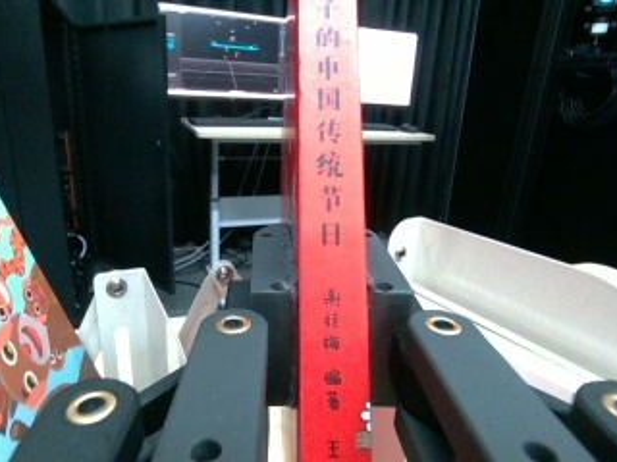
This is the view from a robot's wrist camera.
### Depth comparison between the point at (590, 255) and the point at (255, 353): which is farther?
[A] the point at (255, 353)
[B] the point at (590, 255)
[B] the point at (590, 255)

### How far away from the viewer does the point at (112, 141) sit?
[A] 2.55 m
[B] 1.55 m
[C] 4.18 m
[B] 1.55 m

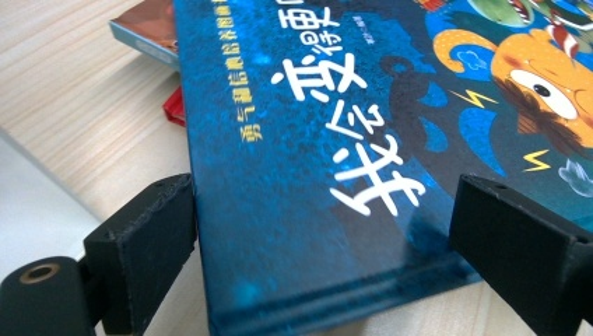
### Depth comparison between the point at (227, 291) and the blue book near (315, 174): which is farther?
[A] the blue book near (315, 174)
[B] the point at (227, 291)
[A] the blue book near (315, 174)

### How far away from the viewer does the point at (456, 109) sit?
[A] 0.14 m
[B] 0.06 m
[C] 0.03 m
[A] 0.14 m

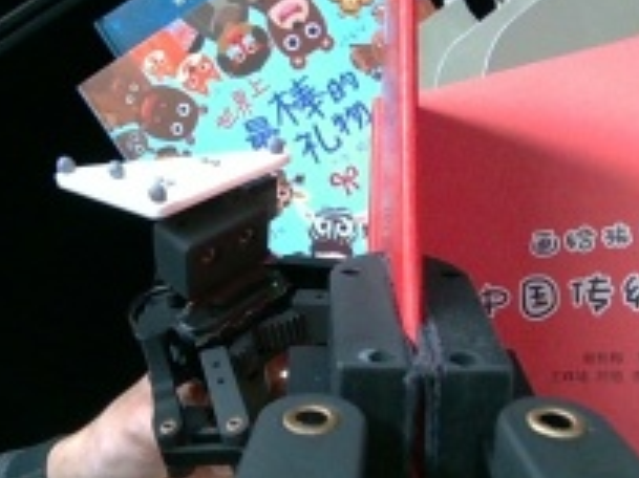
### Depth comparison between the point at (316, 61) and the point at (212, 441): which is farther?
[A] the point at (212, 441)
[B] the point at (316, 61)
[B] the point at (316, 61)

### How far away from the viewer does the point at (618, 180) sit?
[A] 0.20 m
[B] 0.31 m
[A] 0.20 m

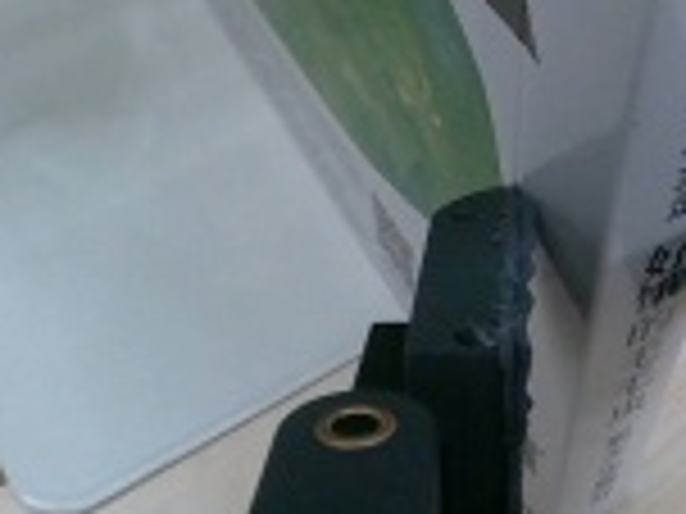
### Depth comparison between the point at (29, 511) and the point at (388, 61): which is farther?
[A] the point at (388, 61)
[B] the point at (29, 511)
[B] the point at (29, 511)

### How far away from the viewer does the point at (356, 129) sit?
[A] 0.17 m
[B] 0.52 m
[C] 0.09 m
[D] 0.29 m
[A] 0.17 m

